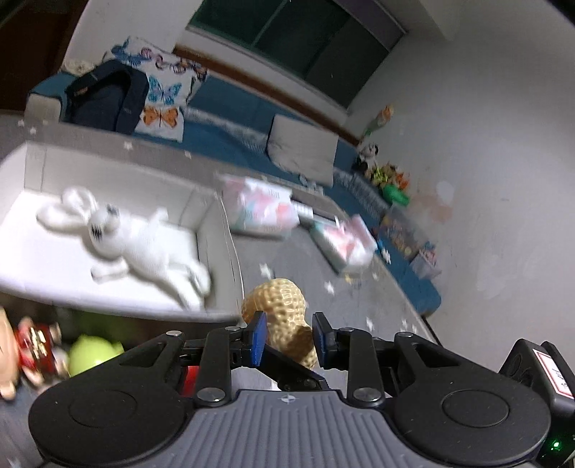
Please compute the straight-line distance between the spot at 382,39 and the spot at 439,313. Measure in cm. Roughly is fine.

295 centimetres

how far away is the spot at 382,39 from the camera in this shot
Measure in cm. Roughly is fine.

220 centimetres

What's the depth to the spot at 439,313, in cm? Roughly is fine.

185 centimetres

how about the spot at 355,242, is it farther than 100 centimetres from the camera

No

